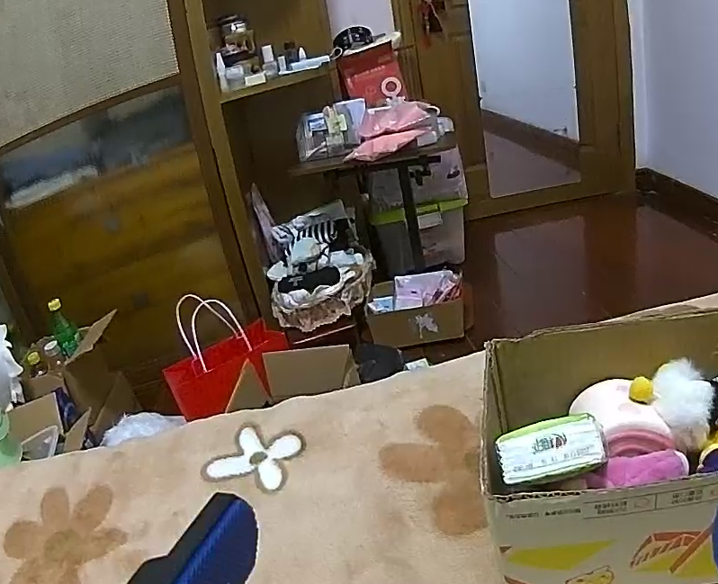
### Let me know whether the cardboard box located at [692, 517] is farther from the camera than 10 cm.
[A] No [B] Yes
[B]

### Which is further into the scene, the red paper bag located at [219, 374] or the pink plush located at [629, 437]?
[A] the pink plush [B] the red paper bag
[B]

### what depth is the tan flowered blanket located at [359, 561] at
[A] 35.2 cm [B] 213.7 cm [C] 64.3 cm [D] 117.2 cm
[A]

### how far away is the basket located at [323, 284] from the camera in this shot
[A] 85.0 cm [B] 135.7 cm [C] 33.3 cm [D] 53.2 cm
[B]

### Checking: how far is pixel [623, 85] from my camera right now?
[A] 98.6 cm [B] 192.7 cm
[B]

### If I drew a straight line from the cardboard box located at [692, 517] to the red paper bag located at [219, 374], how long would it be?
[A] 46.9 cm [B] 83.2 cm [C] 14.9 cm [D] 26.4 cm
[B]

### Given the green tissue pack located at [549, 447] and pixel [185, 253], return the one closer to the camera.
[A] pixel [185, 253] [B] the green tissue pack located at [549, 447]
[B]

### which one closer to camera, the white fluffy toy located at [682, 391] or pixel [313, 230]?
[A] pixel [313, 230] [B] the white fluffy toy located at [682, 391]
[B]

